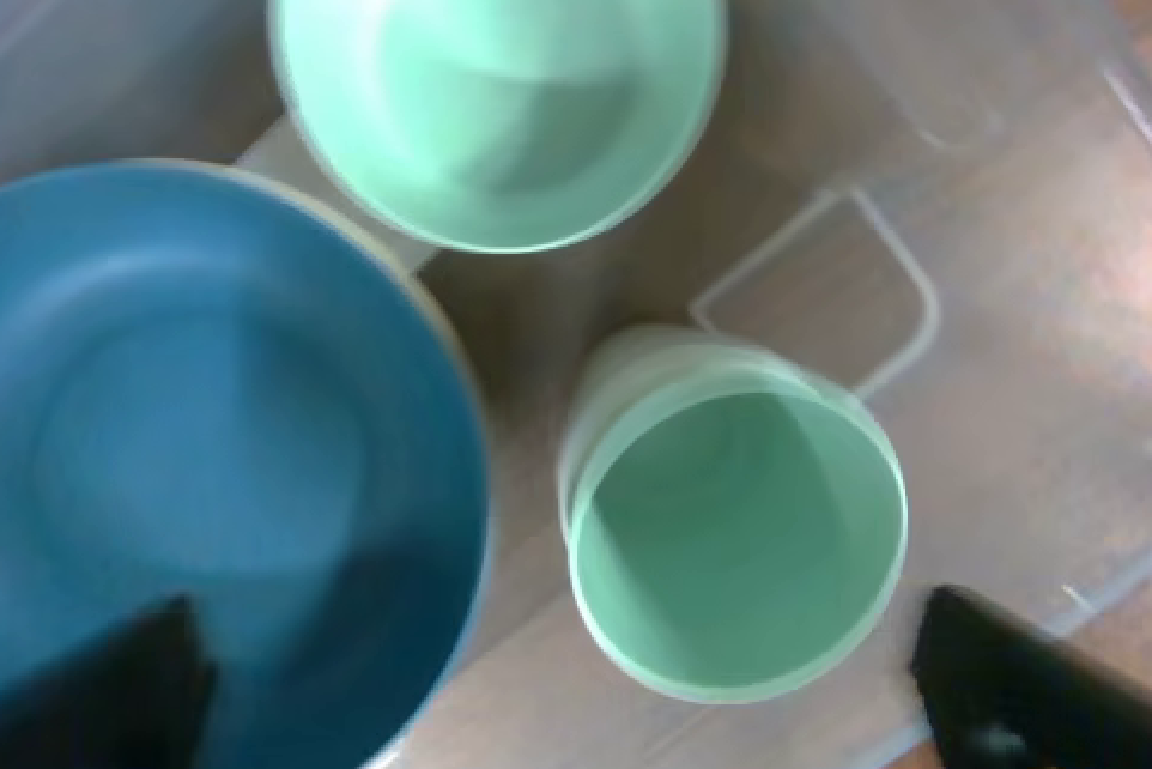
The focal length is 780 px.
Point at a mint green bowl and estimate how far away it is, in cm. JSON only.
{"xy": [501, 51], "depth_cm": 25.4}
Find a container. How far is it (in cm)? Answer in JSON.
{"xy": [947, 221], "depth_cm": 29.0}
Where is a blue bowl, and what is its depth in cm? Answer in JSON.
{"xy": [140, 406], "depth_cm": 27.1}
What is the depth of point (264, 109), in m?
0.276
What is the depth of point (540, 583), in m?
0.312
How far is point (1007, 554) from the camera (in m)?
0.317
